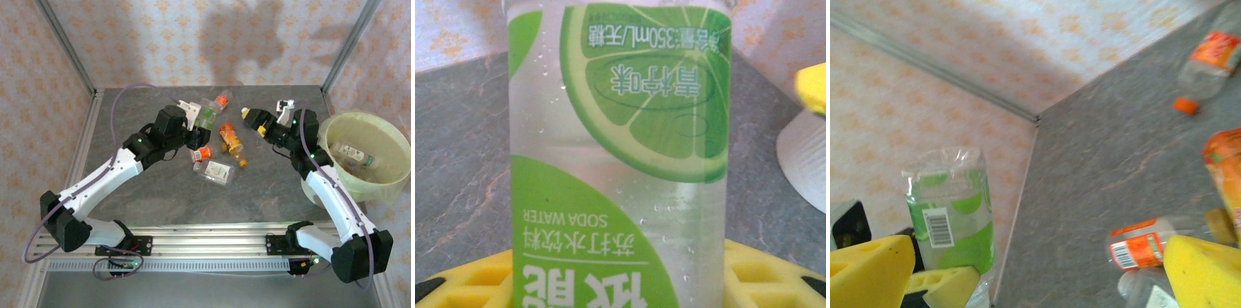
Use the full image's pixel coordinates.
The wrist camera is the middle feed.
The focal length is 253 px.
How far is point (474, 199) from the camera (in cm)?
35.6
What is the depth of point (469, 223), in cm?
33.9
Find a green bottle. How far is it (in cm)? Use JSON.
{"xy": [620, 147], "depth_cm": 5.1}
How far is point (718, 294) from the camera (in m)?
0.057
